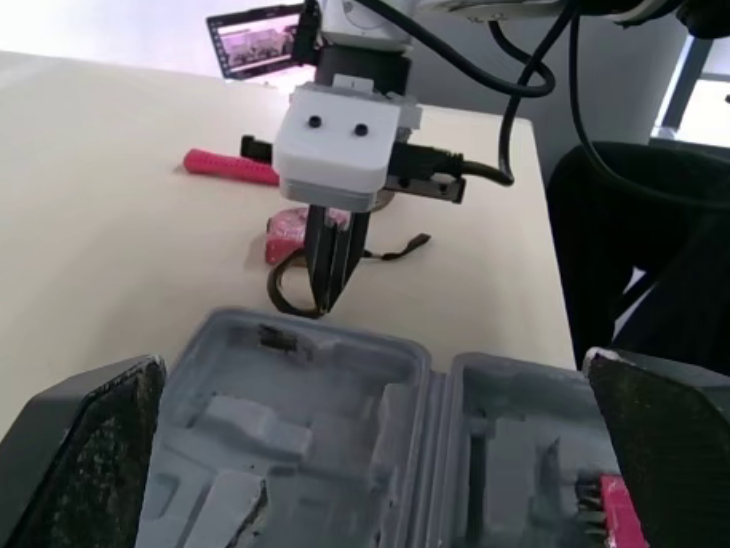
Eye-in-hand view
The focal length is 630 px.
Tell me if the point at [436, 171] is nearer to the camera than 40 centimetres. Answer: Yes.
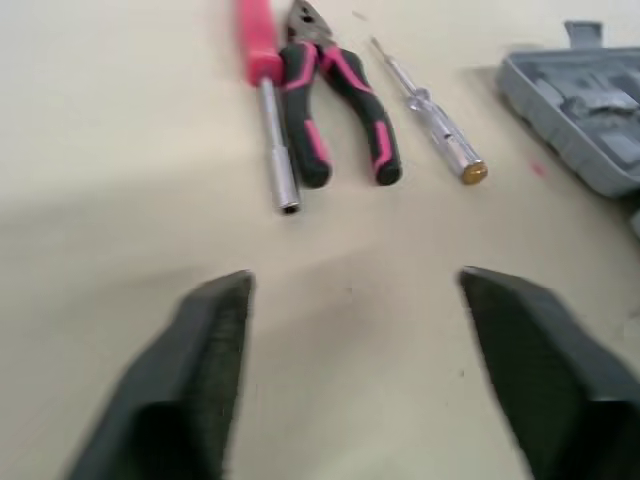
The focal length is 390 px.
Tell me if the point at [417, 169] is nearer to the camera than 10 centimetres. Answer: No.
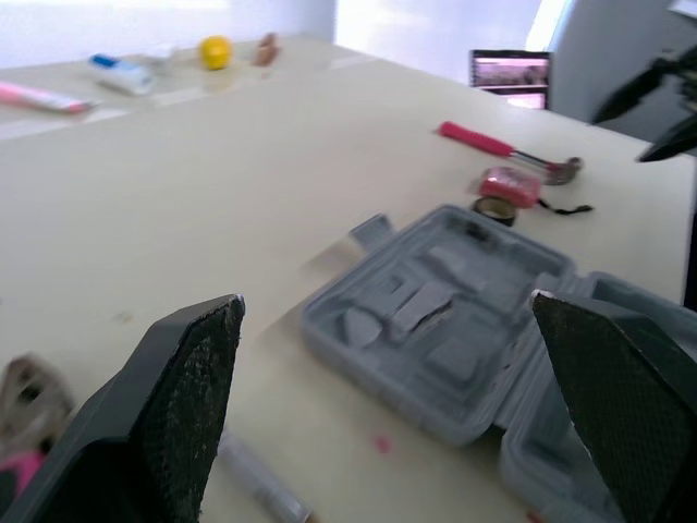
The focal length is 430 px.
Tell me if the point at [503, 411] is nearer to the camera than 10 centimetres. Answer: No.
